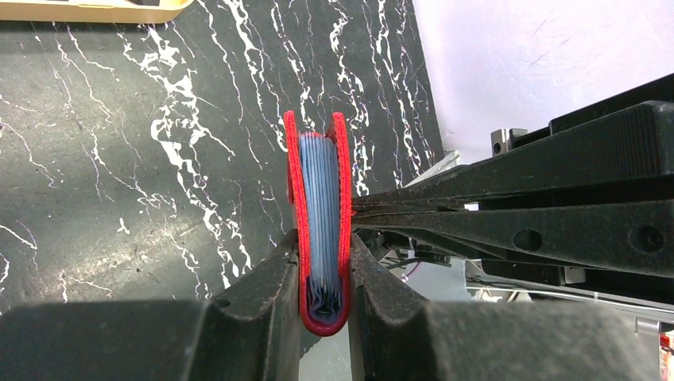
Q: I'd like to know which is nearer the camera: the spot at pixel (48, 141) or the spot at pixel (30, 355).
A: spot at pixel (30, 355)
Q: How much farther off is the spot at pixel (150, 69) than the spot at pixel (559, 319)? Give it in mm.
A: 297
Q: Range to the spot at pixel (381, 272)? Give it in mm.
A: 94
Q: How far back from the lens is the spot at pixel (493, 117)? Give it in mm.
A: 663
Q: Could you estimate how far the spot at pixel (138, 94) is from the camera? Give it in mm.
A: 322
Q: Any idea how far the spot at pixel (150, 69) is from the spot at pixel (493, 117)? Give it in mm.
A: 593
